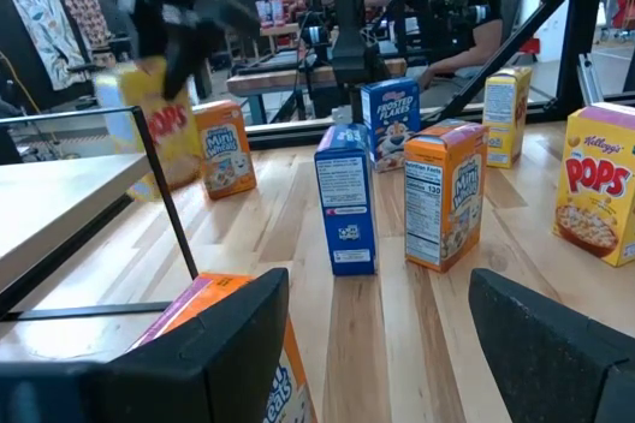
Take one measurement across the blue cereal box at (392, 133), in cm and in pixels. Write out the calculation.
Actual size ~ 12.8 cm
Edges: (388, 79), (396, 167)
Size in the image = sqrt((396 - 388)**2 + (167 - 79)**2) = 88 px
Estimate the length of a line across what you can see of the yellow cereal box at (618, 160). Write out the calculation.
Actual size ~ 13.0 cm
Edges: (595, 255), (632, 108)
Size in the image = sqrt((632 - 595)**2 + (255 - 108)**2) = 152 px
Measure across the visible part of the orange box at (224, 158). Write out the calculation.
Actual size ~ 12.8 cm
Edges: (213, 102), (232, 193)
Size in the image = sqrt((232 - 213)**2 + (193 - 102)**2) = 93 px
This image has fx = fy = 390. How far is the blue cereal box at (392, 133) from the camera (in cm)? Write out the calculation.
Distance = focal length * actual size / size in the image = 390 * 12.8 / 88 = 56.7 cm
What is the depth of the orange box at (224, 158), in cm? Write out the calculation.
Distance = focal length * actual size / size in the image = 390 * 12.8 / 93 = 53.7 cm
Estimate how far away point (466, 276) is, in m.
0.352
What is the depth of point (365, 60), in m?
0.630
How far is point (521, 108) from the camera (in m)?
0.531
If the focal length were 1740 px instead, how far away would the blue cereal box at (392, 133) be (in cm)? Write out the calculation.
Distance = focal length * actual size / size in the image = 1740 * 12.8 / 88 = 253.1 cm
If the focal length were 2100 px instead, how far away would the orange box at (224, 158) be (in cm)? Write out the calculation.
Distance = focal length * actual size / size in the image = 2100 * 12.8 / 93 = 289.0 cm
